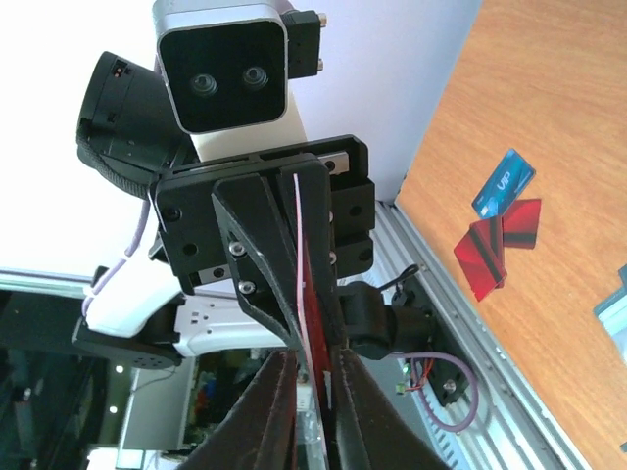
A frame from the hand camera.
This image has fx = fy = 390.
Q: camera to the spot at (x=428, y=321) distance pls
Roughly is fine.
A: About 52 centimeters.
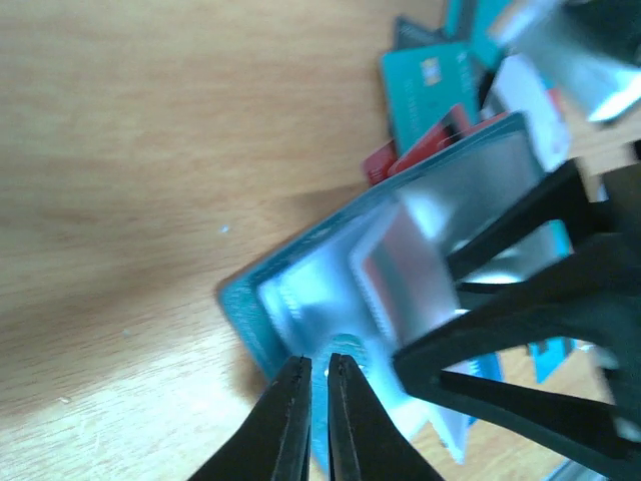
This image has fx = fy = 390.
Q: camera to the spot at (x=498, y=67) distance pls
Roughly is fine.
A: About 21 centimeters.
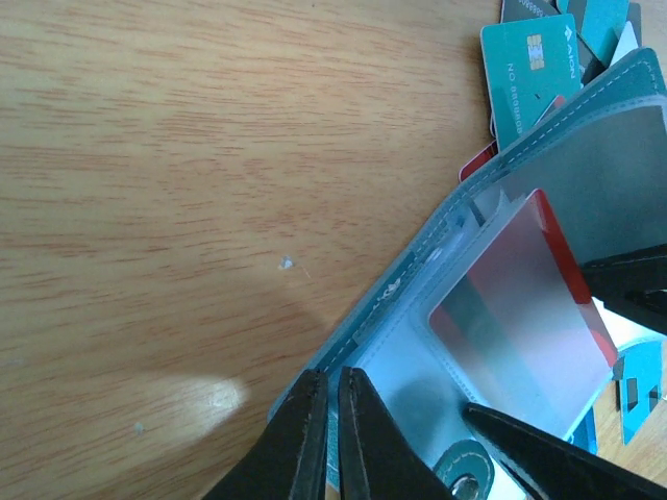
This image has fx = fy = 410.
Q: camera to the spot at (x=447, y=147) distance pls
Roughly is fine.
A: About 12 centimeters.
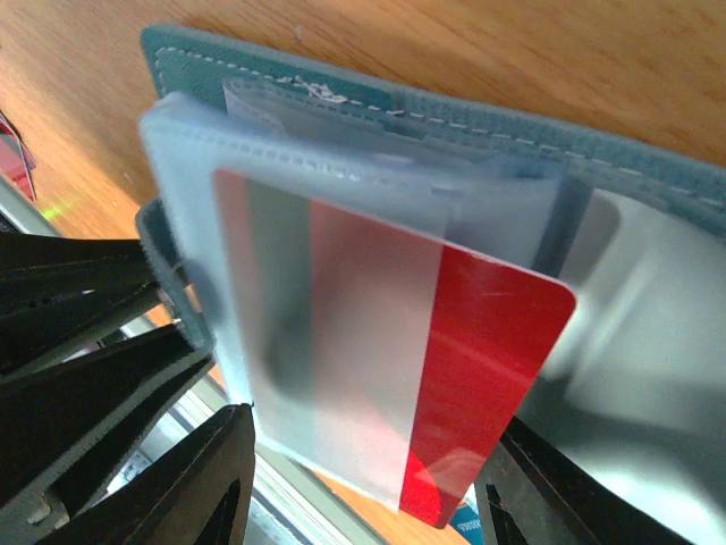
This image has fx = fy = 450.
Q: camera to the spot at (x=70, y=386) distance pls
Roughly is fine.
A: About 9 centimeters.
